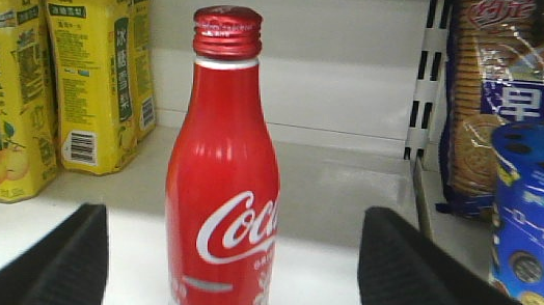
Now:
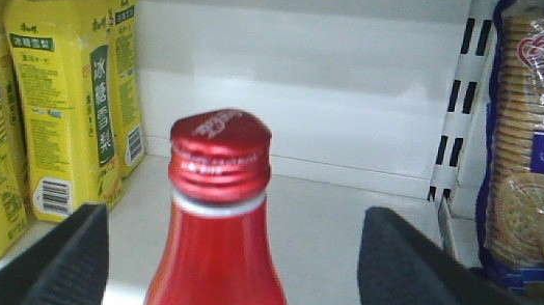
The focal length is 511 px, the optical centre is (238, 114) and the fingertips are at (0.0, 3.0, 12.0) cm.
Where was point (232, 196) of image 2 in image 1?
[236, 52]
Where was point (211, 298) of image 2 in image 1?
[220, 129]
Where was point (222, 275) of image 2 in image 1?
[229, 112]
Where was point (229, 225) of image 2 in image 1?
[234, 75]
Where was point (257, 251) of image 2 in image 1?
[253, 101]
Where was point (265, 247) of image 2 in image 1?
[258, 100]
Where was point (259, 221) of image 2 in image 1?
[254, 78]
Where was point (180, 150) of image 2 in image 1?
[201, 23]
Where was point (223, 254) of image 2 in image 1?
[230, 98]
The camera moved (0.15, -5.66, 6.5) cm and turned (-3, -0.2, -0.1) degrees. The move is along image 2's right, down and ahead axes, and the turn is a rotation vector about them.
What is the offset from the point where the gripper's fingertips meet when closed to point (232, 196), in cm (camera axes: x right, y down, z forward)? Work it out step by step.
Match in image 1: (236, 52)
Lens distortion: small
Without the rotation = (236, 52) rotated by (3, 0.2, 0.1) degrees = (238, 25)
Disparity in y = 25 - 196 = -171 px
Pixels from centre = 25 - 114 = -89 px
Depth = (focal length · move down - pixels from centre · move ahead) / disparity = (511 · (-5.66) - (-89) · 6.5) / (-171) = (-2892.26 - (-578.5)) / (-171) = -2313.76 / (-171) = 13.5 cm
Right of the camera = (x - centre x) · depth / focal length = (232 - 238) · 13.5 / 511 = -0.2 cm
Down from the camera = (y - centre y) · depth / focal length = (196 - 114) · 13.5 / 511 = 2.2 cm
Offset = (right, down, depth) - fingertips = (-0.2, 2.2, 13.5) - (0.0, 3.0, 12.0) = (-0.2, -0.8, 1.5) cm
Between the fingers? no
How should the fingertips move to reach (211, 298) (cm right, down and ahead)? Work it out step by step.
Match in image 1: (220, 129)
Lens distortion: small
Without the rotation = (220, 129) rotated by (3, 0.2, 0.1) degrees = (222, 102)
Disparity in y = 102 - 298 = -196 px
Pixels from centre = 102 - 114 = -12 px
Depth = (focal length · move down - pixels from centre · move ahead) / disparity = (511 · (-5.66) - (-12) · 6.5) / (-196) = (-2892.26 - (-78)) / (-196) = -2814.26 / (-196) = 14.4 cm
Right of the camera = (x - centre x) · depth / focal length = (211 - 238) · 14.4 / 511 = -0.8 cm
Down from the camera = (y - centre y) · depth / focal length = (298 - 114) · 14.4 / 511 = 5.2 cm
Offset = (right, down, depth) - fingertips = (-0.8, 5.2, 14.4) - (0.0, 3.0, 12.0) = (-0.8, 2.2, 2.4) cm
Between the fingers? no
